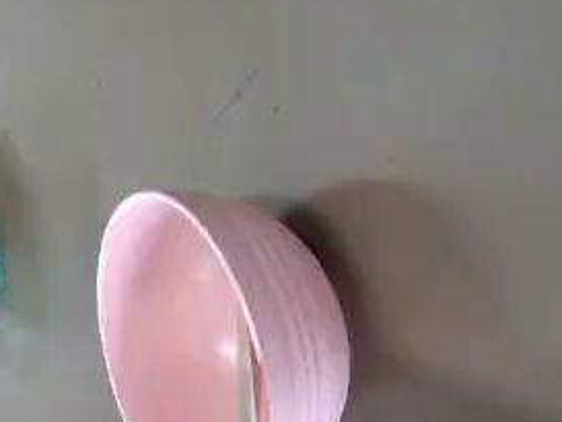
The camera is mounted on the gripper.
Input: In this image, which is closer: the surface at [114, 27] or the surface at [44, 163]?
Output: surface at [114, 27]
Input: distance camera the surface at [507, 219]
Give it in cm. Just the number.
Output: 22.4
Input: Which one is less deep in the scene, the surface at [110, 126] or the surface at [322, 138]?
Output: surface at [322, 138]
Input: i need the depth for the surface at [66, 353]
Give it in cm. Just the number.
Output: 54.1
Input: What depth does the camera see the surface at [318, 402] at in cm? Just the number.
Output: 24.5
